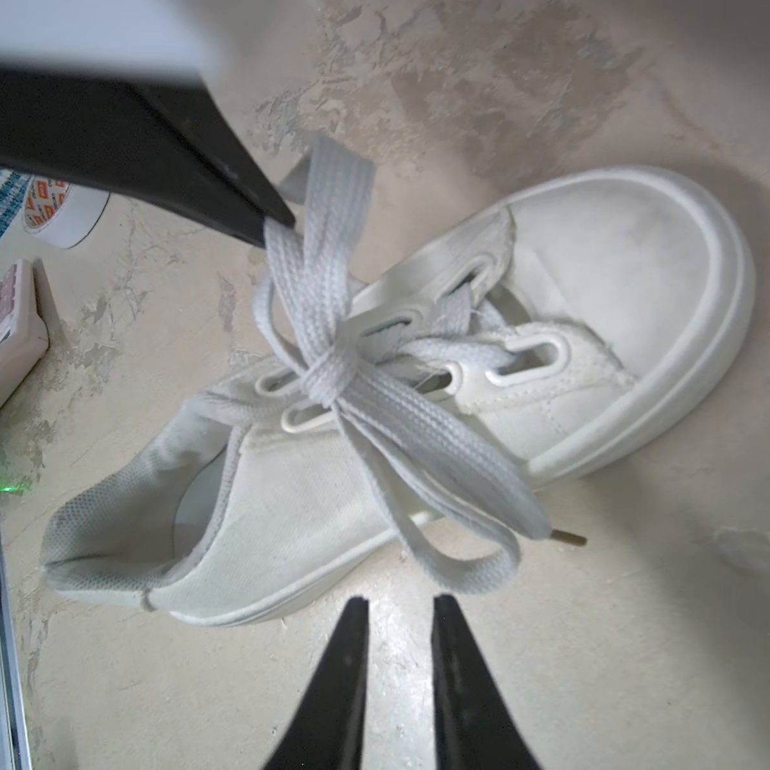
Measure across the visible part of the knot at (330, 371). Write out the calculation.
Physical size ≈ 1.8 cm
Edge pixels: (310, 397), (353, 345)
Size in the image = √((353 - 310)² + (397 - 345)²) = 67 px
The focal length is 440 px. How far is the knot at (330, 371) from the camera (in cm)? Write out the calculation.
Distance from the camera = focal length × physical size / size in the image = 440 × 1.8 / 67 = 11.8 cm
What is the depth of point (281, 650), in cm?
20.1
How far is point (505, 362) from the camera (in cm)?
12.7
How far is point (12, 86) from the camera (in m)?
0.06
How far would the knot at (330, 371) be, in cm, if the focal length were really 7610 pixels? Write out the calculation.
Distance from the camera = focal length × physical size / size in the image = 7610 × 1.8 / 67 = 204.4 cm
